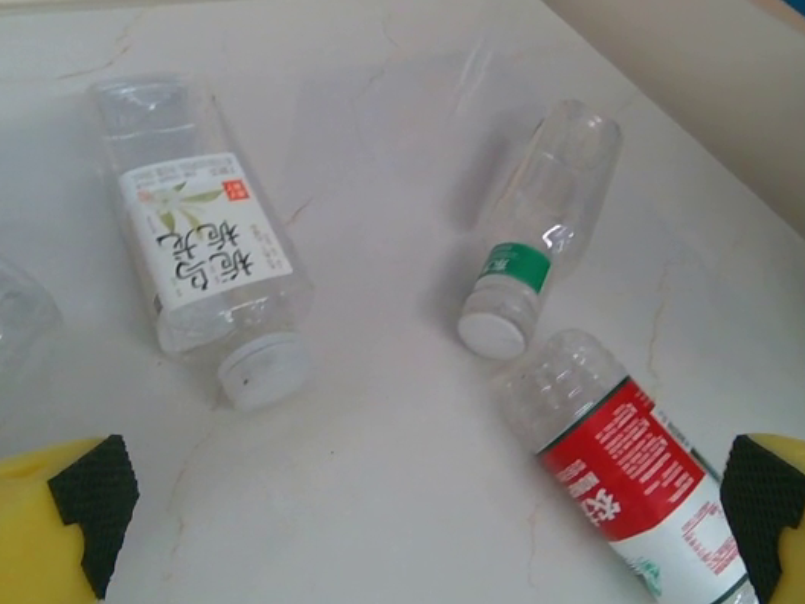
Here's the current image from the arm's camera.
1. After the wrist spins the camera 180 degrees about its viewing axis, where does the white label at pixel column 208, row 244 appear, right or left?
right
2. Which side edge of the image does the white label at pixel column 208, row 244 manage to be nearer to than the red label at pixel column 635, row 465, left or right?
left
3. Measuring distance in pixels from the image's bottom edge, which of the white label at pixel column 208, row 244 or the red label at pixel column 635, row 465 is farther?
the white label
